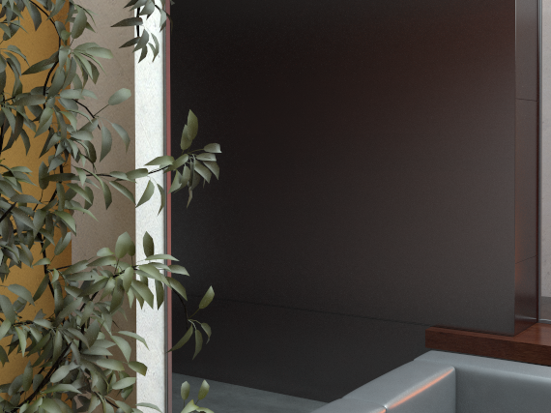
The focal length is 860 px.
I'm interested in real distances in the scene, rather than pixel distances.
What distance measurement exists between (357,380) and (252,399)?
28.9 inches

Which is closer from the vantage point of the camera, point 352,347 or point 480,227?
point 480,227

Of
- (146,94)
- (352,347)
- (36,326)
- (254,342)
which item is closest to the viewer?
(36,326)

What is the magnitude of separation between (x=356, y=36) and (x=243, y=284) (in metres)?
1.92

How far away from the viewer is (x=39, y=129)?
75.0 inches

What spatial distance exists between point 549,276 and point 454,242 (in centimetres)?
68

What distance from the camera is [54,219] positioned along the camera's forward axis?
81.2 inches

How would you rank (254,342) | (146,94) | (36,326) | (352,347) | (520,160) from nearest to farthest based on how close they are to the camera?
(36,326) → (146,94) → (520,160) → (352,347) → (254,342)

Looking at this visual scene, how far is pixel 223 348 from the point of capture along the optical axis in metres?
6.25

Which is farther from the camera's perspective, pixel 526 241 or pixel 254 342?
pixel 254 342

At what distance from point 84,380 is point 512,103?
11.8 ft

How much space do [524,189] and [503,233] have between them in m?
0.32

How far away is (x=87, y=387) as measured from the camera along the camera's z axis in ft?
6.73

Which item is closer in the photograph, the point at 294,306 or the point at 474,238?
the point at 474,238

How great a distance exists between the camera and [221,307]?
6.24 m

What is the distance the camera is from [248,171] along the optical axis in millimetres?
6015

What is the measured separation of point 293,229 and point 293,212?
4.7 inches

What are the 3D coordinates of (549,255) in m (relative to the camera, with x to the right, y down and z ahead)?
(1.70, 0.30, 5.38)

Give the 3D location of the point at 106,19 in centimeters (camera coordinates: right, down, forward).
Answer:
(-47, -52, 235)

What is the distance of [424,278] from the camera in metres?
5.34

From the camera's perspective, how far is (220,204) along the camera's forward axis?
6.17 metres

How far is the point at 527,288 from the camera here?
5.25 meters

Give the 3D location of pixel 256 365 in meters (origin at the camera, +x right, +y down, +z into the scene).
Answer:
(-0.13, 1.11, 6.10)
